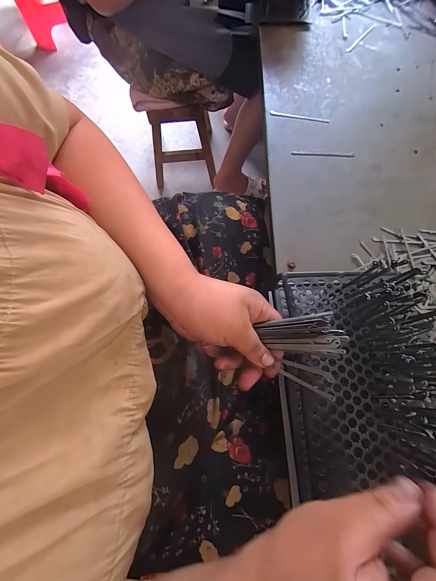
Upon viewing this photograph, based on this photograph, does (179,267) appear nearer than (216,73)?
Yes

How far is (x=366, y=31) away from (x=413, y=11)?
167 millimetres

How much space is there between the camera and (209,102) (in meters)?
0.685

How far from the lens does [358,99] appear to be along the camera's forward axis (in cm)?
46.8

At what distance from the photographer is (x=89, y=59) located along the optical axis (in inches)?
44.62

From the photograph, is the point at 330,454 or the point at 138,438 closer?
the point at 138,438

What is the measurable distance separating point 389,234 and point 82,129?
43.8 centimetres

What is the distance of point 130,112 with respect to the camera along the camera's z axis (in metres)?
1.163

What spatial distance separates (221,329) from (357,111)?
52.5 cm

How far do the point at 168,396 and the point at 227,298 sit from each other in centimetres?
13.9

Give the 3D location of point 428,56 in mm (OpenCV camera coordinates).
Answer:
(452, -501, 513)

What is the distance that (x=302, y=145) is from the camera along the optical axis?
1.423ft

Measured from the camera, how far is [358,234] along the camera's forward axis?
384mm

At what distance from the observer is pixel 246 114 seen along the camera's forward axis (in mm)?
748

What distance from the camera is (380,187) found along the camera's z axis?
1.367ft

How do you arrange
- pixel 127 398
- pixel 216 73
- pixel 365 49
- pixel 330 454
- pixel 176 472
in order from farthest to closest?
pixel 216 73 → pixel 365 49 → pixel 176 472 → pixel 330 454 → pixel 127 398

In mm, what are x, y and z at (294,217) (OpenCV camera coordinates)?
(130, -124, 405)

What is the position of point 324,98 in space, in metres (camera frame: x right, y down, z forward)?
(0.208, -0.377, 0.469)

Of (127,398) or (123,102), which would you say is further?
(123,102)

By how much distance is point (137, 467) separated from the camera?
0.617 feet

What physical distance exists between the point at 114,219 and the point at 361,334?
10.88 inches

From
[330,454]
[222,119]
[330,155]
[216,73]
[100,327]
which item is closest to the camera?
[100,327]

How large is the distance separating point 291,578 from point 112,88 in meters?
1.565
